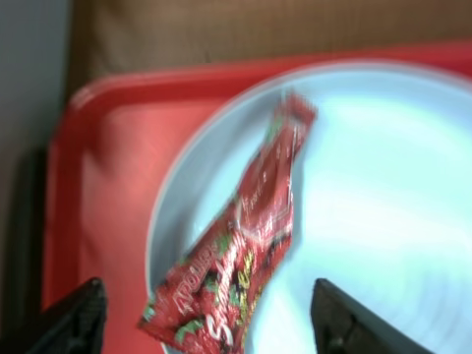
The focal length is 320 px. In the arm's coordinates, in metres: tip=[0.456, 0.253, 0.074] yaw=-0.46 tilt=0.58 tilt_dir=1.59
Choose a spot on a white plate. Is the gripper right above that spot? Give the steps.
White plate: pixel (409, 173)
Going straight down, the gripper lands at: (245, 258)
Error right in the image ≈ 0.074 m
Error up in the image ≈ 0.041 m
Image right, in the arm's axes = (cos(yaw), sin(yaw)) = (cos(-0.46), sin(-0.46)) = (0.896, -0.444)
Image up, in the arm's axes = (-sin(yaw), cos(yaw)) = (0.444, 0.896)
Move = error right · image right + error up · image up = 0.074 · (0.896, -0.444) + 0.041 · (0.444, 0.896) = (0.085, 0.004) m
New position = tip + move = (0.456, 0.253) + (0.085, 0.004) = (0.541, 0.257) m
Distance to move = √(0.085² + 0.004²) = 0.085 m
Lined up (within 0.02 m)? 0.085 ≥ 0.02, so no
